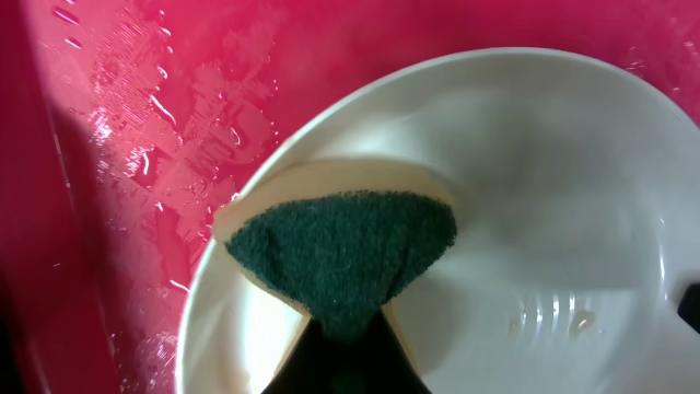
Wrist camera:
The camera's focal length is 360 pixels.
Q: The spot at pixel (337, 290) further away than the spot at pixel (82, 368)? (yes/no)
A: No.
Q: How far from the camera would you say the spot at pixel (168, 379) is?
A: 115 millimetres.
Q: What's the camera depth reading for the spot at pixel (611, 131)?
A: 111 millimetres.
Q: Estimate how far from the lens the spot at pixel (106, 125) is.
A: 96 millimetres.
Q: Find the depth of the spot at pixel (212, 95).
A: 99 millimetres.
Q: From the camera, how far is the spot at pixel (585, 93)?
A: 107 millimetres.
